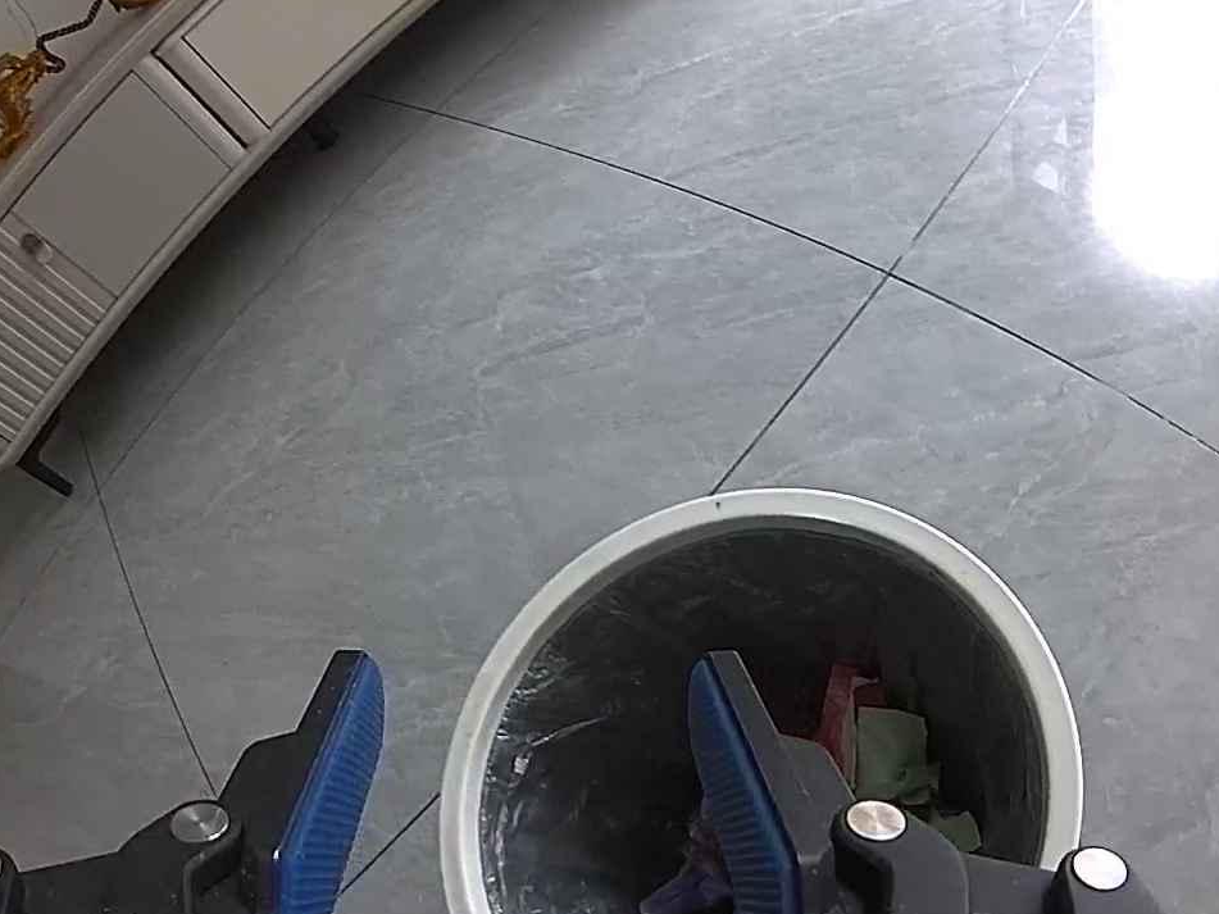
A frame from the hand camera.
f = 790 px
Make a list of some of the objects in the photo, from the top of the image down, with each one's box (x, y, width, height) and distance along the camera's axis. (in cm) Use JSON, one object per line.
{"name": "gray cabinet", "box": [15, 74, 216, 221], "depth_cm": 97.9}
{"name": "red crumpled wrapper", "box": [814, 664, 69, 123], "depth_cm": 40.8}
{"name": "green crumpled wrapper", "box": [855, 706, 127, 146], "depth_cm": 37.4}

